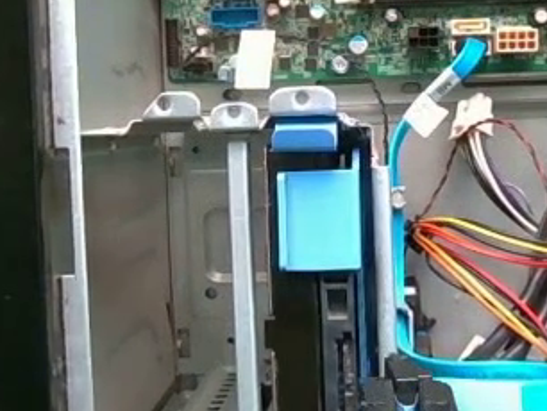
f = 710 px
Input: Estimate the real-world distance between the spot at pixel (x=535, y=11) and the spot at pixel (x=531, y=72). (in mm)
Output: approximately 29 mm
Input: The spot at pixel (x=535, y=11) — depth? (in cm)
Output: approximately 29 cm
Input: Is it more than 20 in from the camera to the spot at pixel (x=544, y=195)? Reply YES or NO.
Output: NO
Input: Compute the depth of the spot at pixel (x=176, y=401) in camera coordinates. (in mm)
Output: approximately 318 mm
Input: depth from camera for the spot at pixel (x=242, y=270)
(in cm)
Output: approximately 19 cm
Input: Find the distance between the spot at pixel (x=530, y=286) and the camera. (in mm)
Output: approximately 271 mm
